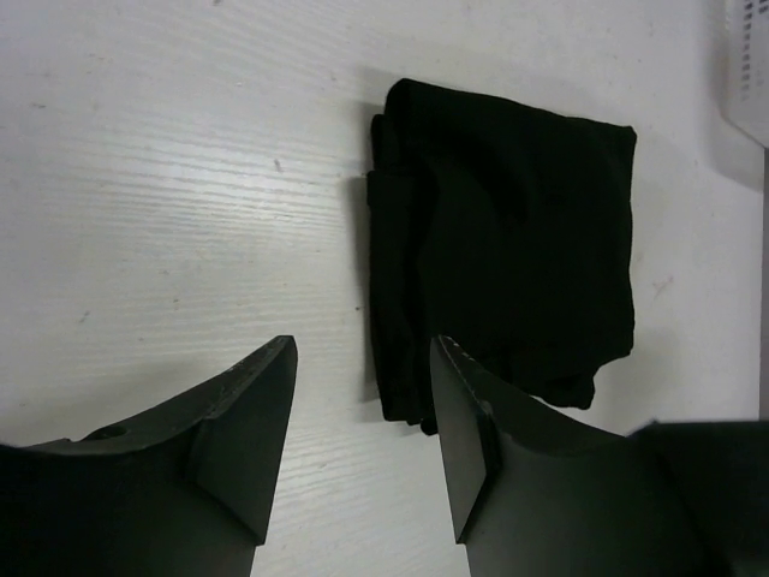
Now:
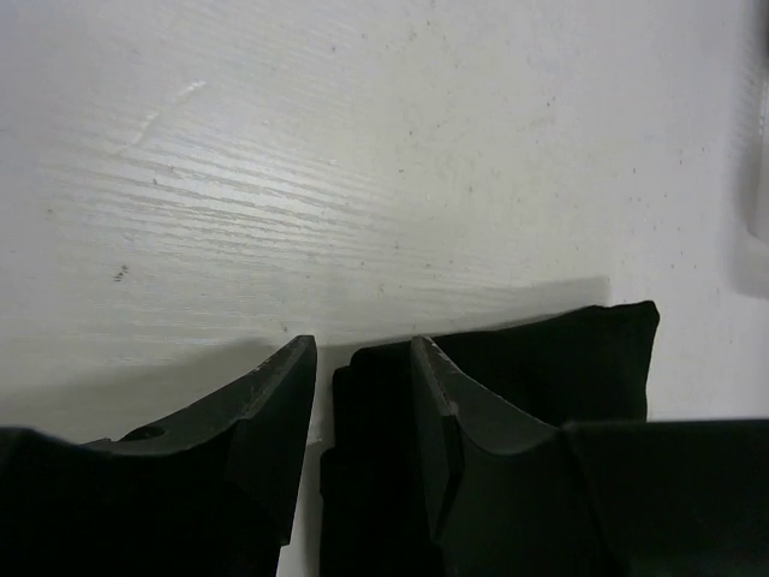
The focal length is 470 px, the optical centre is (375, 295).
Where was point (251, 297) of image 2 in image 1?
[310, 44]
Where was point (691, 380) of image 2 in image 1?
[675, 238]
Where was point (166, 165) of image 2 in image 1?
out of view
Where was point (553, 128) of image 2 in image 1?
out of view
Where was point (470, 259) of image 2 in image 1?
[473, 64]
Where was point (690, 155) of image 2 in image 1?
[660, 30]
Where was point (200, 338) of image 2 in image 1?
[275, 64]
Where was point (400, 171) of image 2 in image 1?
out of view
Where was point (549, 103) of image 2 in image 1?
out of view
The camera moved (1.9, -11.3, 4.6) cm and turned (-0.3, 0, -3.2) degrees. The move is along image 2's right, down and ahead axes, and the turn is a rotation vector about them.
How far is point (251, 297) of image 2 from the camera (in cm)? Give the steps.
Match in image 1: (310, 44)
Lens distortion: small
Corrected for the turn = (310, 44) rotated by (0.3, 0, 3.2) degrees = (324, 38)
Parallax in y = 38 − 297 = -259 px
Pixels from centre = 38 − 295 = -257 px
Depth = (focal length × move down − pixels from centre × move ahead) / parallax = (470 × (-11.3) − (-257) × 4.6) / (-259) = (-5311 − (-1182.2)) / (-259) = -4128.8 / (-259) = 15.9 cm
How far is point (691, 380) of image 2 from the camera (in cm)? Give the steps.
Match in image 1: (675, 238)
Lens distortion: small
Corrected for the turn = (675, 238) rotated by (0.3, 0, 3.2) degrees = (678, 252)
Parallax in y = 252 − 380 = -128 px
Pixels from centre = 252 − 295 = -43 px
Depth = (focal length × move down − pixels from centre × move ahead) / parallax = (470 × (-11.3) − (-43) × 4.6) / (-128) = (-5311 − (-197.8)) / (-128) = -5113.2 / (-128) = 39.9 cm
